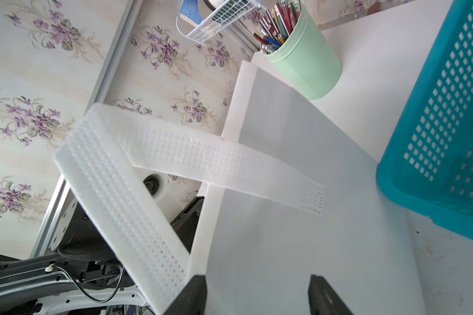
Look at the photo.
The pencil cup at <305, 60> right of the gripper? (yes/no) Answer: yes
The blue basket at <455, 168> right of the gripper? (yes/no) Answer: yes
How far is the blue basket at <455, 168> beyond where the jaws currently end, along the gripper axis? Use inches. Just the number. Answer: 6.8
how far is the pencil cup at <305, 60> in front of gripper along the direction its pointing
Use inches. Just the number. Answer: 14.6
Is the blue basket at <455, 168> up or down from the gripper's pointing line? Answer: down
